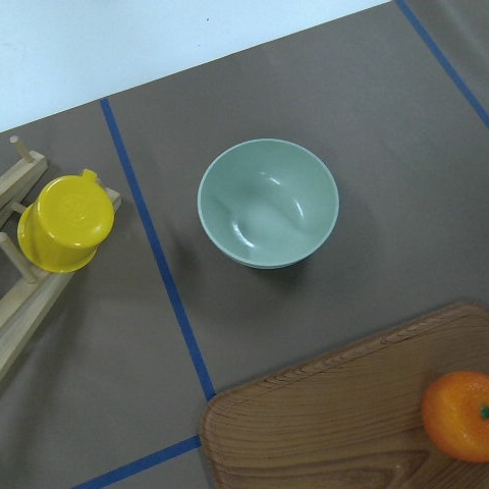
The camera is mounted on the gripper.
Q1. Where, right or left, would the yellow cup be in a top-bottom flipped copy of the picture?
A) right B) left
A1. B

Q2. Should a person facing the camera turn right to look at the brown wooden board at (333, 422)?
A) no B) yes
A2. A

